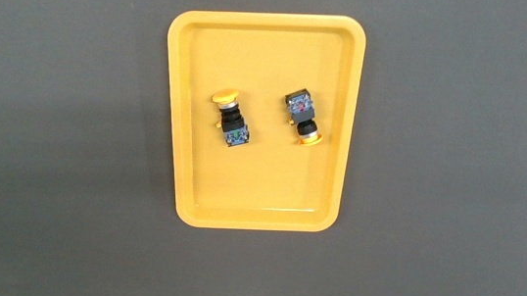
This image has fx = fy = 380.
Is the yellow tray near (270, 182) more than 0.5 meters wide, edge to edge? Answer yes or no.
No
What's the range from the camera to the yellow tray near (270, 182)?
I'd say 62.8 centimeters.
